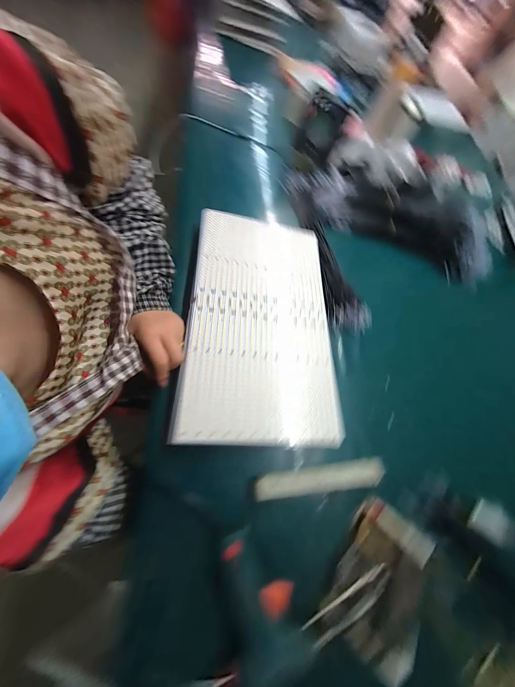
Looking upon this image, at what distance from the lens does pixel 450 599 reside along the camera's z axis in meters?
0.313

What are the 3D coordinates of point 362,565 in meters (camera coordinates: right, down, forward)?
(0.136, 0.287, 0.294)

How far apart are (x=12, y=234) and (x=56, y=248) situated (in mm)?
32

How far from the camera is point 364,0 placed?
1.315 m

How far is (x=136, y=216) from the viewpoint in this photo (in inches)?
12.91

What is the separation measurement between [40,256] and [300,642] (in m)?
0.443

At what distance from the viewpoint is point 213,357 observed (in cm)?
33.6

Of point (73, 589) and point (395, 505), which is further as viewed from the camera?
point (73, 589)

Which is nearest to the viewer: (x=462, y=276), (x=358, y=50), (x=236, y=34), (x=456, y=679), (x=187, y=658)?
(x=187, y=658)

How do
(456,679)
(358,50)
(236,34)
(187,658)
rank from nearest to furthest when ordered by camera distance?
(187,658) < (456,679) < (236,34) < (358,50)

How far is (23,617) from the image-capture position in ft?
1.947

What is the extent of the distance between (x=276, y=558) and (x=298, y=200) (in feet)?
2.369

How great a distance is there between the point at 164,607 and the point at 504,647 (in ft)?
1.441

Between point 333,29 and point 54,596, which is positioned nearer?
point 54,596

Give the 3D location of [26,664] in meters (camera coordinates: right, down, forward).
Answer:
(-0.495, 0.689, 0.487)

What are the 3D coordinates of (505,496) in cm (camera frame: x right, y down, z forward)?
(46.9, 28.9, 43.0)

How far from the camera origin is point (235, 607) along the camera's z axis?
0.273 metres

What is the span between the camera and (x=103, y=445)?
0.313 meters

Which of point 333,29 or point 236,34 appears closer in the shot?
point 236,34

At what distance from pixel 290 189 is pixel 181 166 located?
0.346 m

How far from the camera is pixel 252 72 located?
910 millimetres

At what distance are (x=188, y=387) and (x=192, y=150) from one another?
0.709 metres

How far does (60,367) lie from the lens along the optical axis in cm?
20.3
